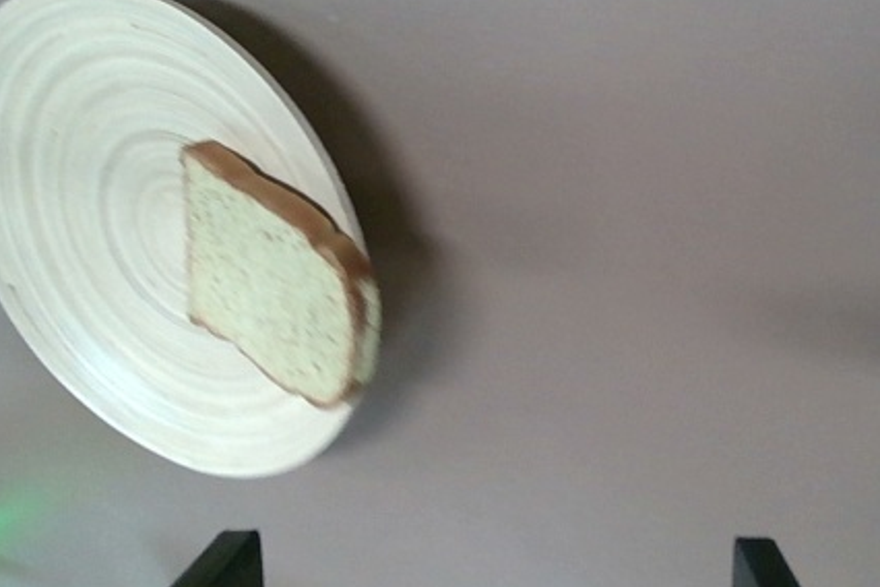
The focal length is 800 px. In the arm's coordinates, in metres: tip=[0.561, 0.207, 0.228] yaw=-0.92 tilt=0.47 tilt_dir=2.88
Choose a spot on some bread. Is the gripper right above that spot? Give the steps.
Bread: at (279, 284)
Spot straight below the gripper: (719, 208)
Gap right in the picture ≈ -0.215 m
Gap up in the picture ≈ -0.050 m
Picture right, in the arm's axes = (cos(yaw), sin(yaw)) = (cos(-0.92), sin(-0.92)) = (0.606, -0.796)
Picture up, in the arm's axes = (-sin(yaw), cos(yaw)) = (0.796, 0.606)
Move = gap right * picture right + gap up * picture up = -0.215 * (0.606, -0.796) + (-0.050) * (0.796, 0.606) = (-0.170, 0.141) m
Goal = tip + move = (0.561, 0.207) + (-0.170, 0.141) = (0.391, 0.348) m
Length of the move = sqrt((-0.170)^2 + 0.141^2) = 0.221 m
Lined up (within 0.02 m)? 0.221 >= 0.02, so no
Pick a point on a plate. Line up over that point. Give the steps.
Plate: at (87, 81)
Spot straight below the gripper: (719, 208)
Gap right in the picture ≈ -0.354 m
Gap up in the picture ≈ 0.043 m
Picture right, in the arm's axes = (cos(yaw), sin(yaw)) = (cos(-0.92), sin(-0.92)) = (0.606, -0.796)
Picture up, in the arm's axes = (-sin(yaw), cos(yaw)) = (0.796, 0.606)
Move = gap right * picture right + gap up * picture up = -0.354 * (0.606, -0.796) + 0.043 * (0.796, 0.606) = (-0.180, 0.308) m
Goal = tip + move = (0.561, 0.207) + (-0.180, 0.308) = (0.381, 0.515) m
Length of the move = sqrt((-0.180)^2 + 0.308^2) = 0.357 m
Lined up already (within 0.02 m)? 0.357 >= 0.02, so no
